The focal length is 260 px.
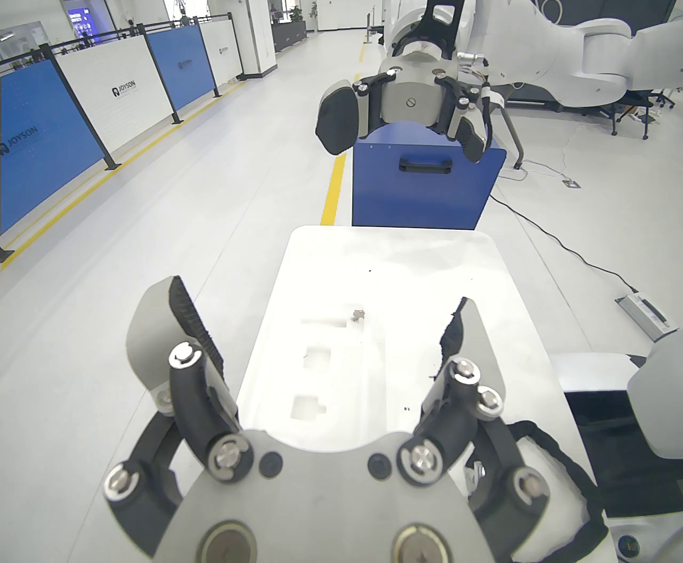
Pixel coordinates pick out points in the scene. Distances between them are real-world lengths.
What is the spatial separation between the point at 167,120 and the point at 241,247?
336.3 centimetres

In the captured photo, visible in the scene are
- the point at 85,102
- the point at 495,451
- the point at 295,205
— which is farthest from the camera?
the point at 85,102

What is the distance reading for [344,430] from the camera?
0.40 metres

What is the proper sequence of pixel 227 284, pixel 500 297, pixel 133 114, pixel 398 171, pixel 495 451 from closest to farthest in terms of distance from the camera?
pixel 495 451 < pixel 500 297 < pixel 398 171 < pixel 227 284 < pixel 133 114

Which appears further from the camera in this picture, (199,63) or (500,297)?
(199,63)

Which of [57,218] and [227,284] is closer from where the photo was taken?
[227,284]

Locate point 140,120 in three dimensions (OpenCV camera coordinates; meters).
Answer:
(-2.339, -2.077, 3.033)

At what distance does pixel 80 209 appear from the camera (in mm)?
2196

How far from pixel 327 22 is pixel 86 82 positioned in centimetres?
613.5

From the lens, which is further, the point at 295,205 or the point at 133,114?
the point at 133,114

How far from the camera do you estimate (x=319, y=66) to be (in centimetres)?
527.7

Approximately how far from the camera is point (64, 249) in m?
1.82

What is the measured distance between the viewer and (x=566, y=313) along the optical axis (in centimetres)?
124.0

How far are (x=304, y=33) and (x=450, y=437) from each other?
8.73 m

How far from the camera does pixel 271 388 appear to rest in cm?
45.1

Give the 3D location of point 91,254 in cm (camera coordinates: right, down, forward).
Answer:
(-168.7, -22.8, 174.9)

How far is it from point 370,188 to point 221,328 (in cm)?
99.7

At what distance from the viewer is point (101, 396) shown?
1093mm

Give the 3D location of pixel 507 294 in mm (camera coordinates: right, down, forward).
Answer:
(433, 20, 598)

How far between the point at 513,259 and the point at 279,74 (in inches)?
236.60

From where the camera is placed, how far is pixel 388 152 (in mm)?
700

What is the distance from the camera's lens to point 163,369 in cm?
7.7

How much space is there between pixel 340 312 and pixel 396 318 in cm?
12.8
